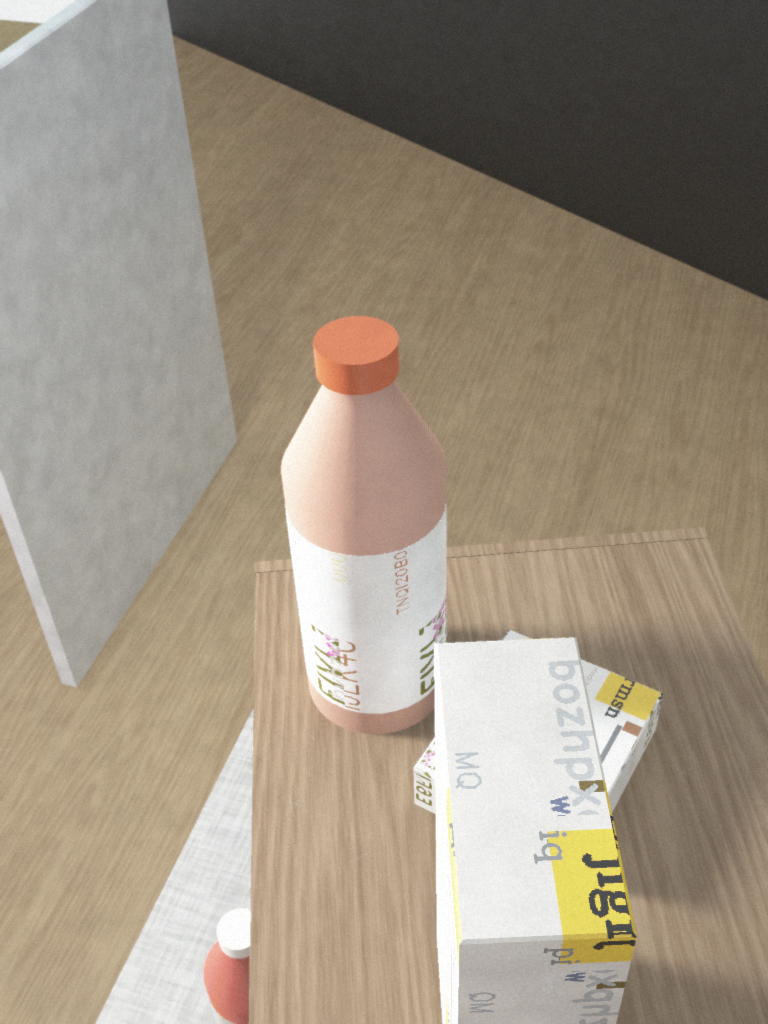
The picture puts the box near column 525, row 841 at a depth of 0.27 m.
Along the camera's viewing axis, the bottle near column 367, row 534 is 0.42 m out.
Of the two, the surface at column 344, row 877 and the surface at column 477, row 107, the one nearest the camera is the surface at column 344, row 877.
From where the picture was taken, the surface at column 478, row 549 is about 0.59 m away.
A straight line from the box near column 525, row 841 to the bottle near column 367, row 534 would be 0.17 m long.
Looking through the camera, the surface at column 101, row 483 is about 2.31 m away.
